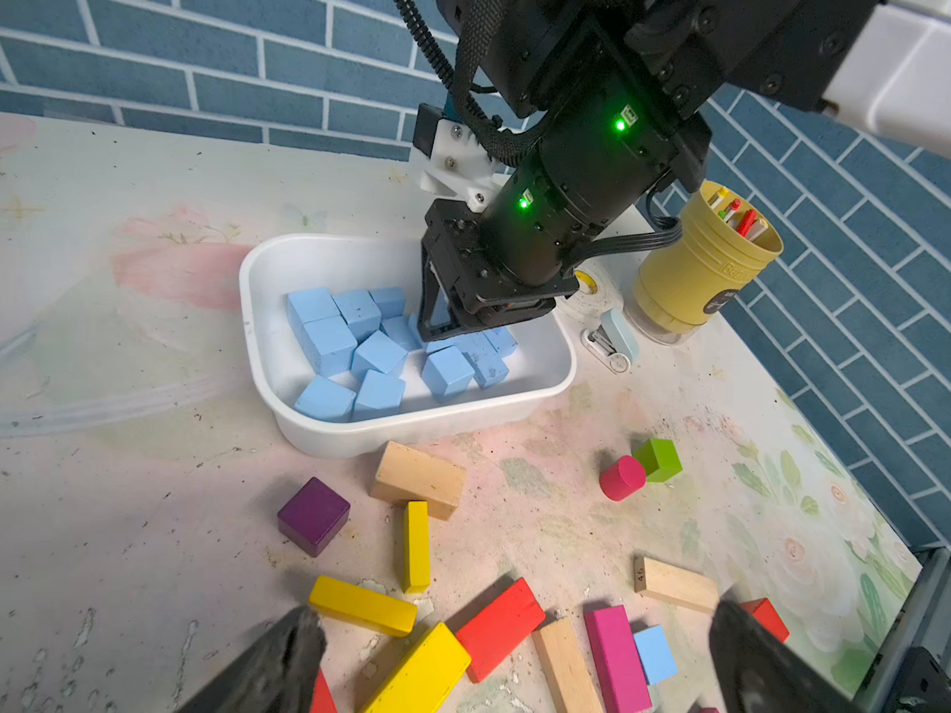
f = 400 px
- Please say whether the white tray seen at [400, 432] lies to the right of the robot's hand.
= no
- Report the distance the white tray seen at [400, 432] lies ahead of the fingertips along the gripper's heading. [cm] Round it. Just the number.
= 16
- distance gripper fingertips→the blue blocks seen at [327, 346]? [cm] Round it. Just the number.
= 26
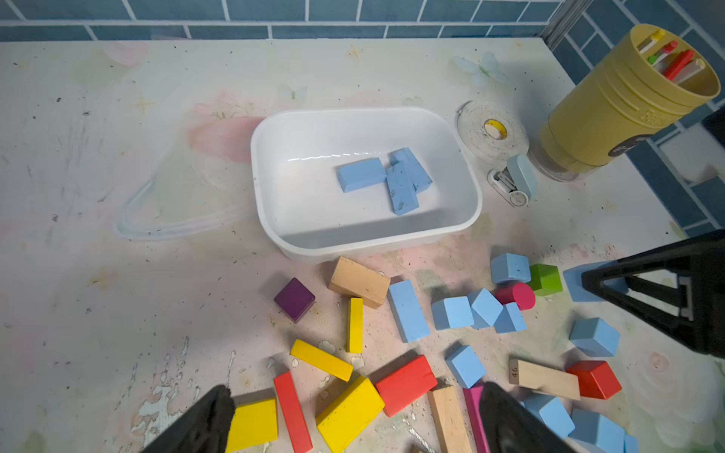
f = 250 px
- Please say whether the tub seen at [257, 183] lies to the right of the robot's hand.
= no
- Report the distance the tub seen at [257, 183] lies ahead of the fingertips along the gripper's heading. [cm] Round it. Just the number.
= 18
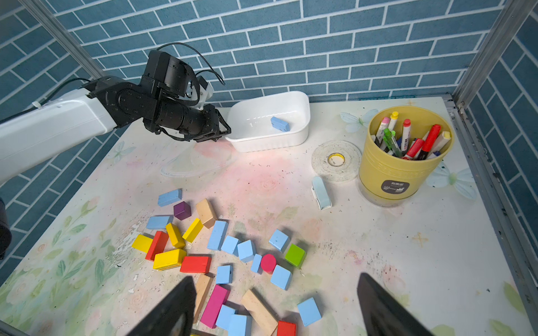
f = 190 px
- Please say whether the blue building blocks seen at [245, 249] lies to the right of the robot's hand.
= no
- Report the distance the blue building blocks seen at [245, 249] lies ahead of the fingertips along the gripper's heading. [cm] Round it. Just the number.
= 22
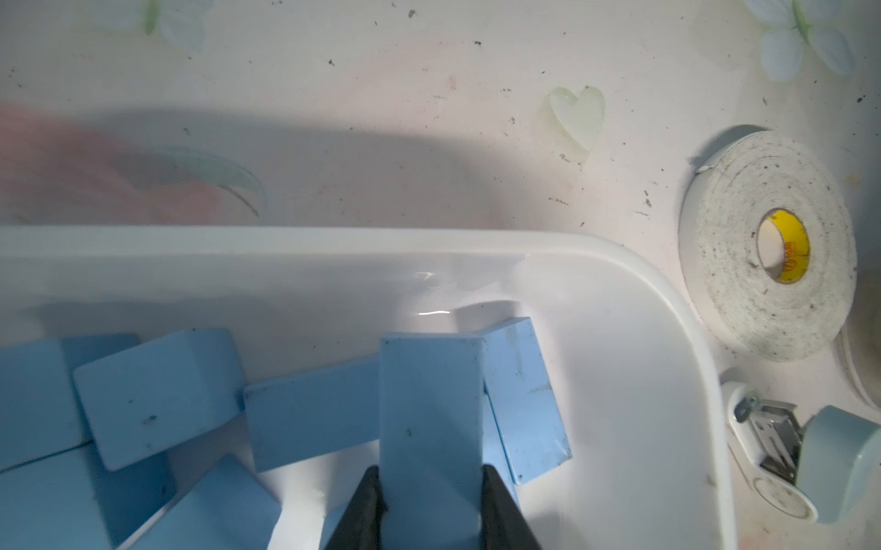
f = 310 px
- Please say whether the bin seen at [676, 315] lies to the right of the robot's hand.
= yes
